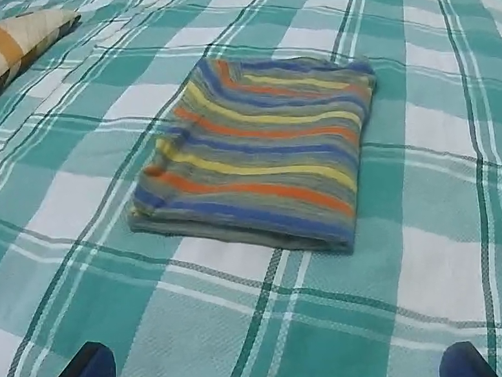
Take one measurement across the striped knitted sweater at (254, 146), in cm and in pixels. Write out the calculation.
Physical size ~ 18.2 cm
Edges: (160, 135), (359, 159)
Size in the image = sqrt((359 - 160)**2 + (159 - 135)**2) = 200 px
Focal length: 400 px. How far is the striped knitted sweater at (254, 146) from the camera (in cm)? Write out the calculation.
Depth = focal length * physical size / size in the image = 400 * 18.2 / 200 = 36.4 cm
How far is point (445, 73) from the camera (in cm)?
46.0
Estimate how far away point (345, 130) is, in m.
0.355
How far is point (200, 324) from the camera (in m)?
0.271
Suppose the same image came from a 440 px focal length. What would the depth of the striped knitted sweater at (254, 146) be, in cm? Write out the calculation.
Depth = focal length * physical size / size in the image = 440 * 18.2 / 200 = 40.0 cm
